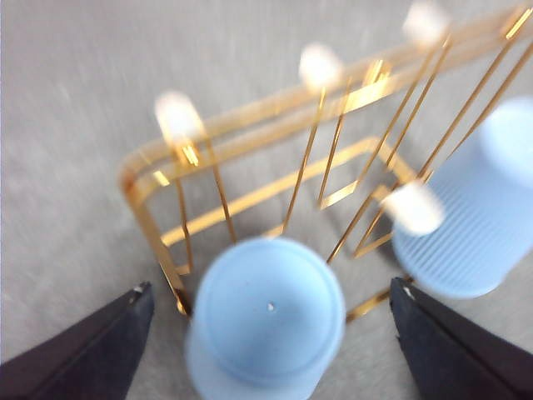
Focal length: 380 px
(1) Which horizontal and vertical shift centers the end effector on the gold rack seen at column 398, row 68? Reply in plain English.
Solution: 14.4 cm right and 6.0 cm up to line up with the gold rack seen at column 398, row 68.
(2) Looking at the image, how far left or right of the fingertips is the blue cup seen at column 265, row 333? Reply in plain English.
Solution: It's 0.4 cm left.
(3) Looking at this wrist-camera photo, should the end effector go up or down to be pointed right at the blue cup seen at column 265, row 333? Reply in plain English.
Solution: It's down.
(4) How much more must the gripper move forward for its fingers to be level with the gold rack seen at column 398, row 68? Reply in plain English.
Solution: 35.9 cm forward.
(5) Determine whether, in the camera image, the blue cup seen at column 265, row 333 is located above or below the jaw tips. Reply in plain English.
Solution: The blue cup seen at column 265, row 333 appears below the jaw tips in the camera image.
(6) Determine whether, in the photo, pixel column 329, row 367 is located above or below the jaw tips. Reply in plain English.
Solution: Pixel column 329, row 367 appears below the jaw tips in the photo.
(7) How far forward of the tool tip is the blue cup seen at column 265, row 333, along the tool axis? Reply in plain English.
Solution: 0.9 cm ahead.
